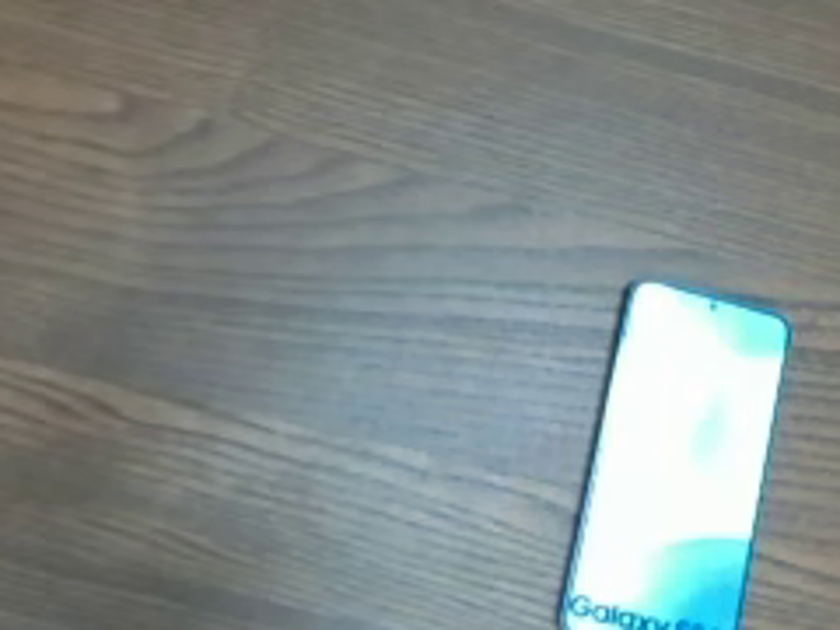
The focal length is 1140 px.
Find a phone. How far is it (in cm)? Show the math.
Pixel: (680, 477)
Opposite edges: (594, 459), (758, 493)
Size in the image = √((758 - 594)² + (493 - 459)²) = 167 px
True size ≈ 7.4 cm
Depth = focal length · true size / size in the image = 1140 · 7.4 / 167 = 50.5 cm
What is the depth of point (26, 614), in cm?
45.3
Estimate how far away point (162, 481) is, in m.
0.469
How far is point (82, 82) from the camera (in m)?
0.498
